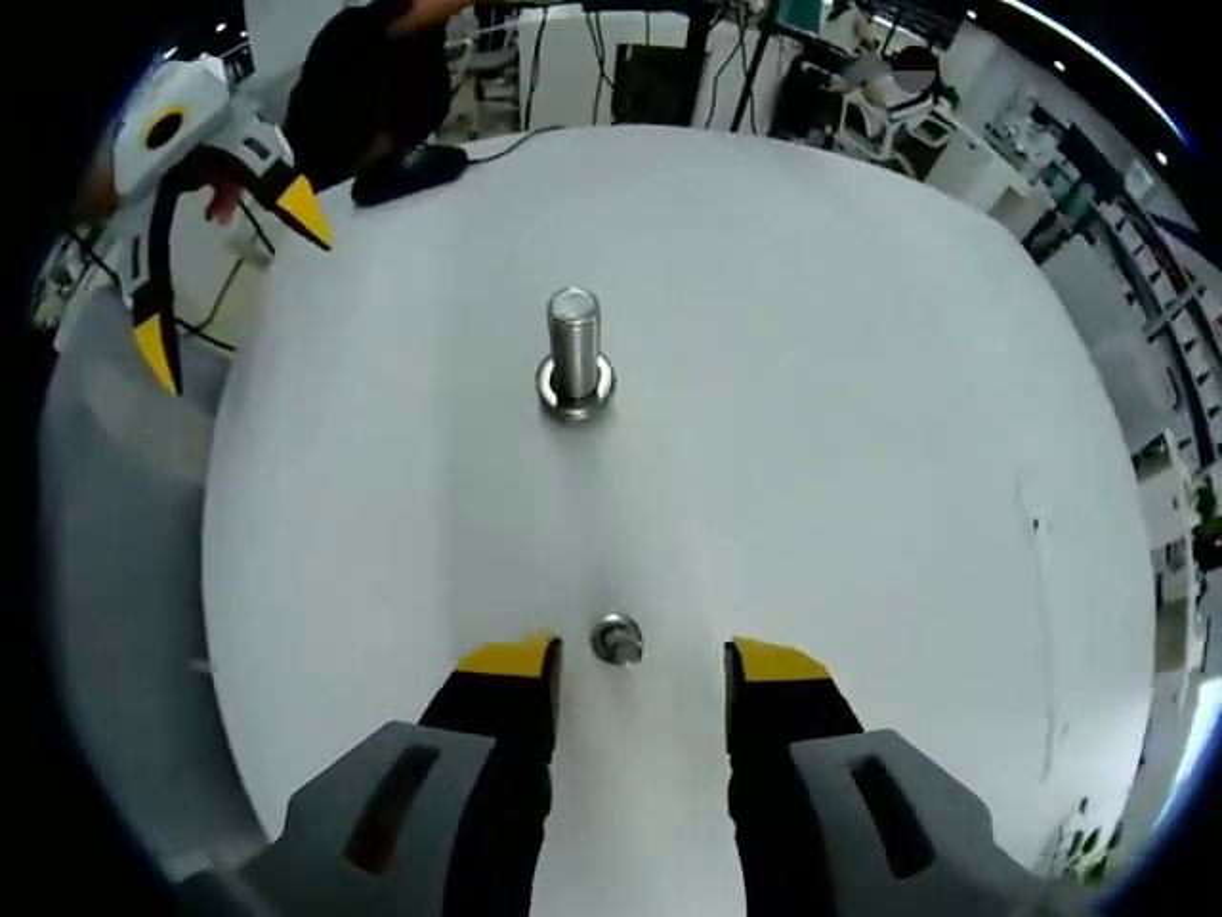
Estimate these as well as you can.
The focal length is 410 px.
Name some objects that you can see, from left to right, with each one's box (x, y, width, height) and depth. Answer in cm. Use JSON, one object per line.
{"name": "black computer mouse", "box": [351, 145, 119, 61], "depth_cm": 24.2}
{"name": "silver metal bolt", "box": [537, 288, 78, 134], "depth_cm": 16.6}
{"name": "silver metal bolt", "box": [590, 613, 53, 54], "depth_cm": 15.5}

